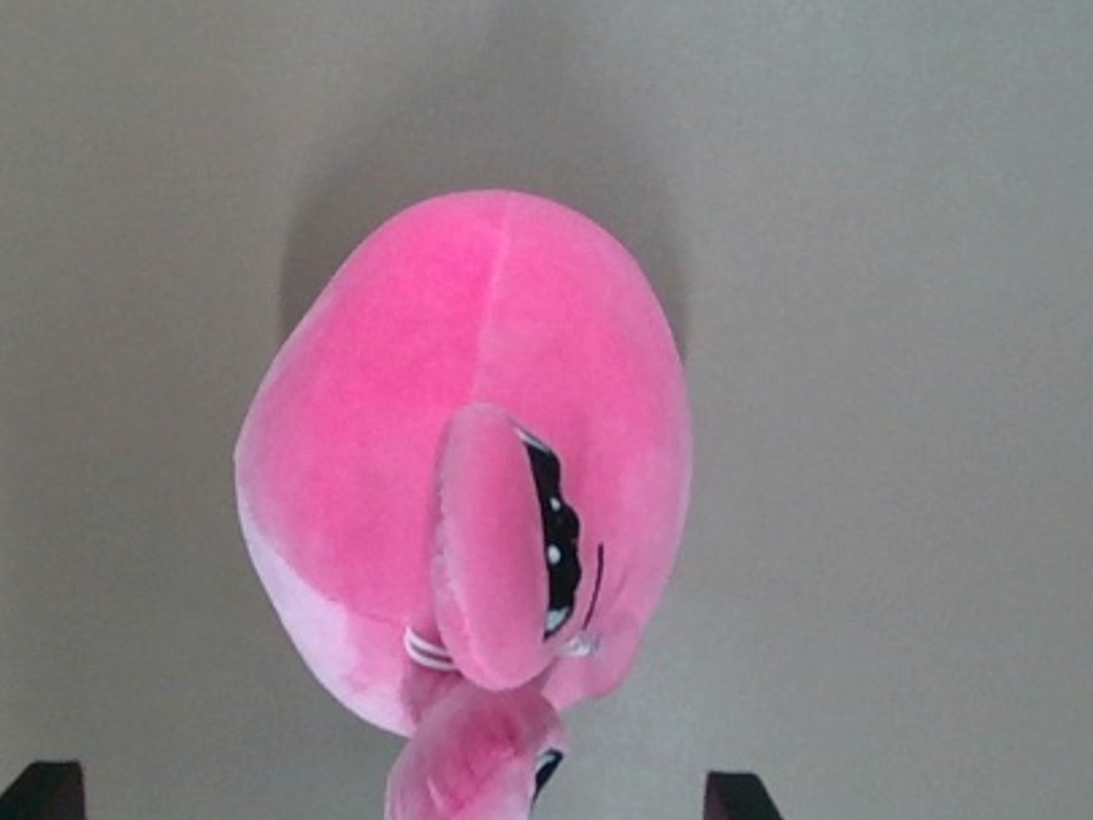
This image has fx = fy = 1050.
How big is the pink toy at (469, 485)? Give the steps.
Real size ≈ 15.6 cm
Endpoints: (335, 696), (621, 246)
Size in pixels = √((621 - 335)² + (696 - 246)²) = 533 px
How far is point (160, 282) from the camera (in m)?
0.42
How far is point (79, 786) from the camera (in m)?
0.15
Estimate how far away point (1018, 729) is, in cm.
42.0
